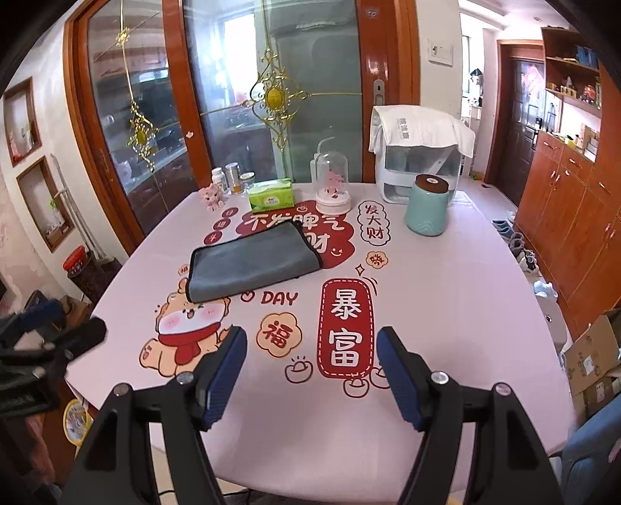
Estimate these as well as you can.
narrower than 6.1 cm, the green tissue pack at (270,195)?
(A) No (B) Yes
A
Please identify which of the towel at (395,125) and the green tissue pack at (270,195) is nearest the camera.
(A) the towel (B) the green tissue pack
A
